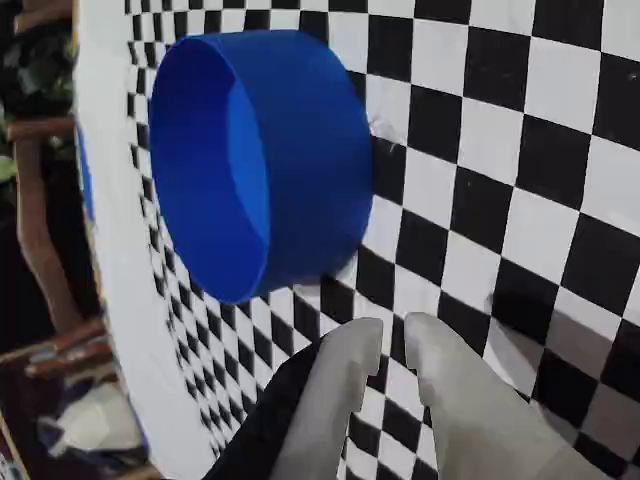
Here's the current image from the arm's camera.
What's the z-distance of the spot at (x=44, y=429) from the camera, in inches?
47.0 in
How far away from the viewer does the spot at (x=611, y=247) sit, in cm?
12.0 cm
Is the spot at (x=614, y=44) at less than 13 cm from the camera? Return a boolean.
true
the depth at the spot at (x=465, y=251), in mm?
159 mm
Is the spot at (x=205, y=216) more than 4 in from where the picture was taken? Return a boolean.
true
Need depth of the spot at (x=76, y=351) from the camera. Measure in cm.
117.2 cm
